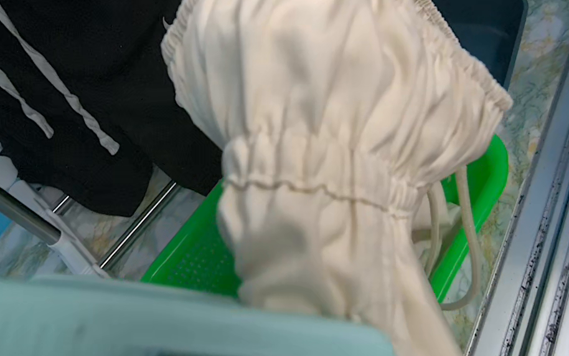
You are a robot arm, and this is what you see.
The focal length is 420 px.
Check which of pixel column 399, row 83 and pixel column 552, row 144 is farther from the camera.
Pixel column 552, row 144.
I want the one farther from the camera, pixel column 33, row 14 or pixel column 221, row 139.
Pixel column 33, row 14.
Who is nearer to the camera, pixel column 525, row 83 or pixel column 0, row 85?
Pixel column 0, row 85.
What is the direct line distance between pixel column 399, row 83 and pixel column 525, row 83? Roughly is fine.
58 cm.
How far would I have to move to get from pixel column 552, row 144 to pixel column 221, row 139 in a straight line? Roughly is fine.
55 cm.
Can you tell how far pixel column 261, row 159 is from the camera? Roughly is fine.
7 cm.
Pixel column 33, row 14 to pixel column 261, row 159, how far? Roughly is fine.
47 cm.
